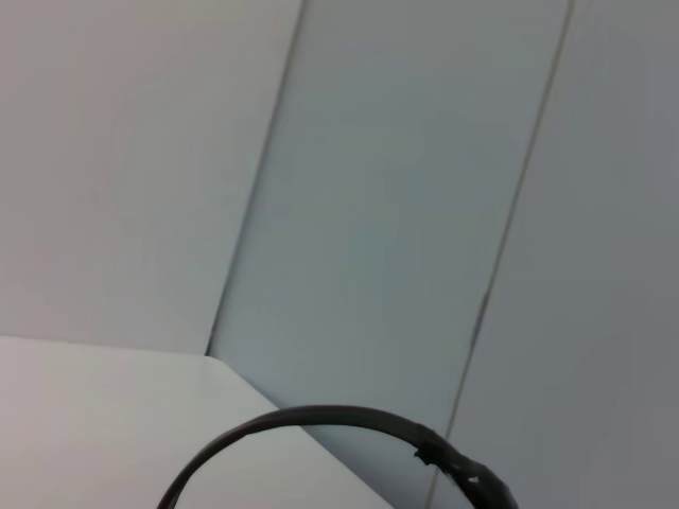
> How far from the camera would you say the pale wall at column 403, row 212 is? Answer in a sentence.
The pale wall at column 403, row 212 is at a depth of 63.4 centimeters.
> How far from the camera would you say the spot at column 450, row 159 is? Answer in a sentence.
The spot at column 450, row 159 is at a depth of 59.9 centimeters.
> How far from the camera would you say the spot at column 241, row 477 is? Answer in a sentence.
The spot at column 241, row 477 is at a depth of 53.2 centimeters.
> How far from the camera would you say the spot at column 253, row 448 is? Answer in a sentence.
The spot at column 253, row 448 is at a depth of 59.8 centimeters.
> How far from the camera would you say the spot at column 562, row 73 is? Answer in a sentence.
The spot at column 562, row 73 is at a depth of 52.3 centimeters.
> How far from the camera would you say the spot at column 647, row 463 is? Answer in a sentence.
The spot at column 647, row 463 is at a depth of 41.7 centimeters.
